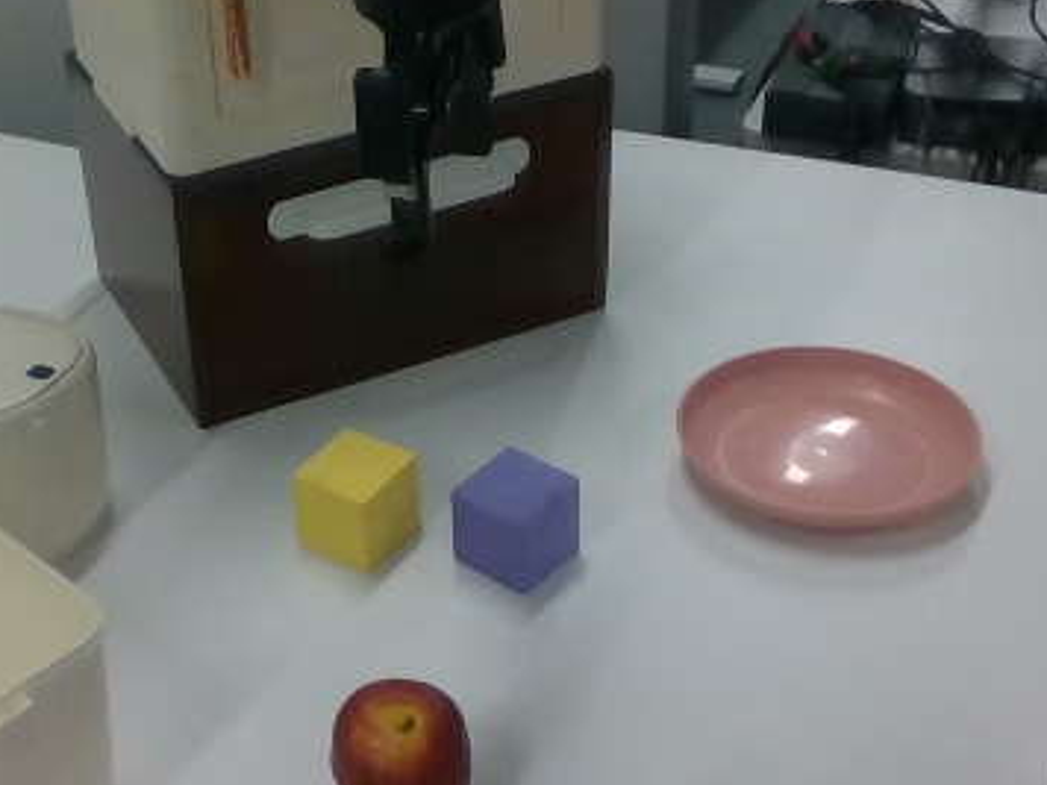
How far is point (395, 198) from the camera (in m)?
0.957
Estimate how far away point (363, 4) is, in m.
0.931
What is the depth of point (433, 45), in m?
0.938
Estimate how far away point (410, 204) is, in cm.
95.5
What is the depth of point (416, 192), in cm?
95.4
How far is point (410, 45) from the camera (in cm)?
92.3
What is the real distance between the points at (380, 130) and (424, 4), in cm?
6.8
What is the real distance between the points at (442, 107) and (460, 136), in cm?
9.7
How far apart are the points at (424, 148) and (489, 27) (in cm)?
10.8
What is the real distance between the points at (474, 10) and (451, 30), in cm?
3.7
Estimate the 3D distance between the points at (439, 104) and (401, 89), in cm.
4.2
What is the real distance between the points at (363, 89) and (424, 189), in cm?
7.2
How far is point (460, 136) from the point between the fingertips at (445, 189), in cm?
4.6
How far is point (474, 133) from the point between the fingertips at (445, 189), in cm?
4.6
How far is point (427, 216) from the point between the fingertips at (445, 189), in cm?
5.1
